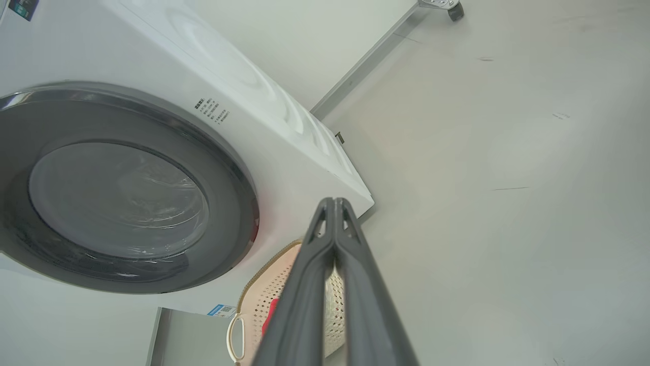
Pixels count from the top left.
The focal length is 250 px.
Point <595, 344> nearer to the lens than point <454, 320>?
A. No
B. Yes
B
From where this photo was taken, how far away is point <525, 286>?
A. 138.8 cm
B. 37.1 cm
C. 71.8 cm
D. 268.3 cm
B
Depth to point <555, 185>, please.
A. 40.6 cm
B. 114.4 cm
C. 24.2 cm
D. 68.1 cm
A
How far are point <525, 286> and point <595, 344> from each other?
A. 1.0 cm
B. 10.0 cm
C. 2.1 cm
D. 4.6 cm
B
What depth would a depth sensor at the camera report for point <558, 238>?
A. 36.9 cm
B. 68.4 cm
A
